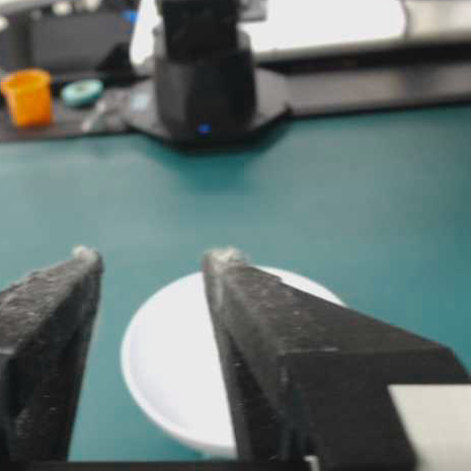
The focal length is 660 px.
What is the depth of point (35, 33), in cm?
175.1
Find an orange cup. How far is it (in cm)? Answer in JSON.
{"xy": [27, 95], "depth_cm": 83.9}
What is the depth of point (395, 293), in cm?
54.0
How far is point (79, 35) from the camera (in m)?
1.703
